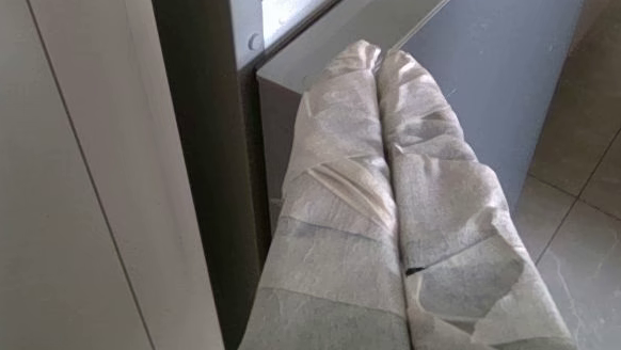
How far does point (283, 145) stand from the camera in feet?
1.46

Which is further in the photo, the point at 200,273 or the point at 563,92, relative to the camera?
the point at 563,92

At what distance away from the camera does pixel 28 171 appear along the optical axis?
1.121 feet

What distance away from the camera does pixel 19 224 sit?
1.166 feet

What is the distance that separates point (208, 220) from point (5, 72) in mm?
262

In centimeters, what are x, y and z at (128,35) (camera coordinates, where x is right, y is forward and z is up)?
(-9.4, 35.4, 7.2)

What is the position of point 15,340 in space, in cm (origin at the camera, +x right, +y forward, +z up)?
(-16.4, 39.8, -9.2)

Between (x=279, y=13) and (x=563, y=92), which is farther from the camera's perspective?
(x=563, y=92)

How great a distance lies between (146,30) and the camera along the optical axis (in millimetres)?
364

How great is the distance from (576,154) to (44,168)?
50.69 inches

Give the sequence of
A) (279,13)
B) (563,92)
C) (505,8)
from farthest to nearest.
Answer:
1. (563,92)
2. (505,8)
3. (279,13)

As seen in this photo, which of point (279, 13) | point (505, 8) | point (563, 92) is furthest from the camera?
point (563, 92)

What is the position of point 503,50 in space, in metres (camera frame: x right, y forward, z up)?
(0.186, 0.665, 0.121)

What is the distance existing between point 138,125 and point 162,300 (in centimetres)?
17.0

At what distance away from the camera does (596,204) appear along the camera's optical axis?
53.68 inches

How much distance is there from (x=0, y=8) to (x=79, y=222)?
0.15 meters

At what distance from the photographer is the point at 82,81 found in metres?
0.34

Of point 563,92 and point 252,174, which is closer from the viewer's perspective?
point 252,174

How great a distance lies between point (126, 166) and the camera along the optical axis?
407 mm

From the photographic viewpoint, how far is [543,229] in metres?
1.33

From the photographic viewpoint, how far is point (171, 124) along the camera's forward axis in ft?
1.40

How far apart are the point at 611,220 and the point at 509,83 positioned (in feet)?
2.33

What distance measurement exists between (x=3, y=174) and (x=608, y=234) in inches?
48.18
